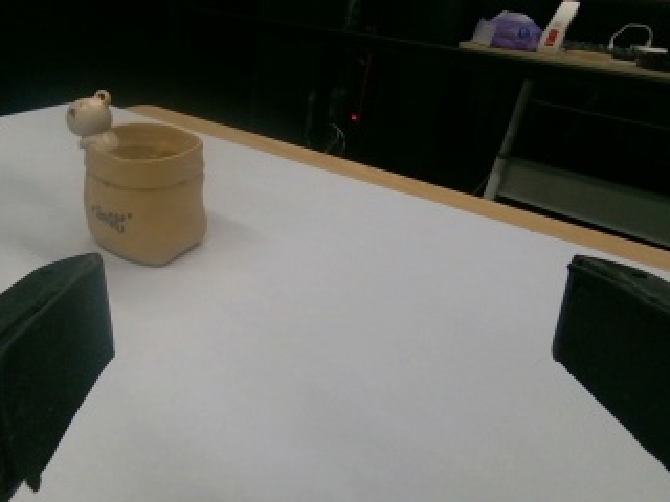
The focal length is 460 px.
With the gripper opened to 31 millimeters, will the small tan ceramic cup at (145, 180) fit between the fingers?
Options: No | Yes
No
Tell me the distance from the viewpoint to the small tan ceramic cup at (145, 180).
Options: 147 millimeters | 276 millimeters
276 millimeters
